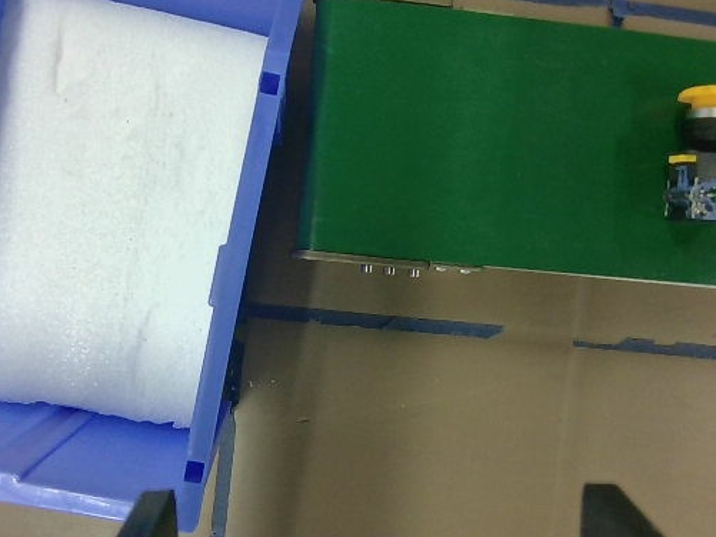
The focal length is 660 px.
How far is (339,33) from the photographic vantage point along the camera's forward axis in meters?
0.385

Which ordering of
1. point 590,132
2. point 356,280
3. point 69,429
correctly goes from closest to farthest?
1. point 69,429
2. point 590,132
3. point 356,280

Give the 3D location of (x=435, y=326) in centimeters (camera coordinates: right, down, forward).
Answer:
(5.4, 4.0, 46.7)

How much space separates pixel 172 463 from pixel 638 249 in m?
0.301

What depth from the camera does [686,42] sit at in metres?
0.412

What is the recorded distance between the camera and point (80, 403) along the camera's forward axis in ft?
1.333

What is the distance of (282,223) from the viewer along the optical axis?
0.453m

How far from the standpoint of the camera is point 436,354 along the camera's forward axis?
46.8 centimetres

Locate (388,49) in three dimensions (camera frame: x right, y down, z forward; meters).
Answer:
(0.017, -0.128, 0.389)

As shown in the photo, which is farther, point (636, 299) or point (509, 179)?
point (636, 299)

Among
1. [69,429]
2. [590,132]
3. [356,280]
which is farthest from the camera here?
[356,280]

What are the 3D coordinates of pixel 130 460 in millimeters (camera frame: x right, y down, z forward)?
(-125, 106, 358)

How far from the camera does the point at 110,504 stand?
0.308m

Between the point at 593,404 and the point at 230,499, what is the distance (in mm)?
264

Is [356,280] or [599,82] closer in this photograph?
[599,82]

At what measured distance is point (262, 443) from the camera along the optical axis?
45.5cm

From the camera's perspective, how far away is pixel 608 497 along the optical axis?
5.46 inches

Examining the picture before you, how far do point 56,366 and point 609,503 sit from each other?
1.177 ft

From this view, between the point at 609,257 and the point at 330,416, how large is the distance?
8.21 inches

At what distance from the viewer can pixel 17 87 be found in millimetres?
402

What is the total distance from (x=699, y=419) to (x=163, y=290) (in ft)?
1.274

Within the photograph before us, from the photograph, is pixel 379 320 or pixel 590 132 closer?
pixel 590 132

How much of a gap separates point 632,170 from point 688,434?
0.209m
